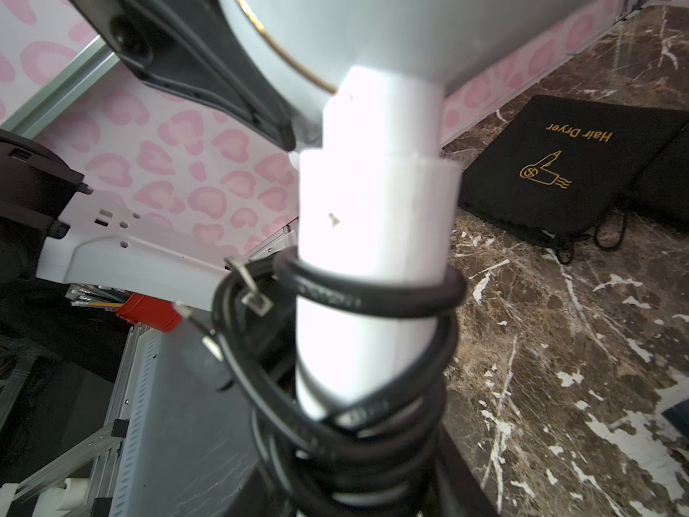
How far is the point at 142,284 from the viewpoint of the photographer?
0.871 ft

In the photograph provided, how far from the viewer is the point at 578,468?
25.6 centimetres

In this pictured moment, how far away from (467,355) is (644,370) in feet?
0.534

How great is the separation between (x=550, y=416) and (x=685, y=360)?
0.421 ft

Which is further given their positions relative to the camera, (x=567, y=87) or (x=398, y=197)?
(x=567, y=87)

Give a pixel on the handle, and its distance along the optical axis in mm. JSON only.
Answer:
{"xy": [370, 214], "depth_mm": 53}

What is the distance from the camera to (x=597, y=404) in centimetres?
27.1

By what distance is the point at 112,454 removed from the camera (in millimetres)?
570

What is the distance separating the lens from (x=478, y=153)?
1.682ft

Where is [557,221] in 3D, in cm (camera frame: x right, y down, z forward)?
(27.5, -4.4, 36.1)

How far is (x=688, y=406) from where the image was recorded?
21.1 centimetres

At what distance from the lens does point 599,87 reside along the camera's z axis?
45.7 cm

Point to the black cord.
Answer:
(370, 297)

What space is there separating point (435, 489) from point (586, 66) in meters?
0.693

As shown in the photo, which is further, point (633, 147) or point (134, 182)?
point (134, 182)

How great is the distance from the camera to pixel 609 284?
31.5 cm

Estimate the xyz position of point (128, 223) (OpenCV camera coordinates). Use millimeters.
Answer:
(-189, -29, 262)

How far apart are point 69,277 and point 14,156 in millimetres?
89

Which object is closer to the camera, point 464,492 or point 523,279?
point 464,492
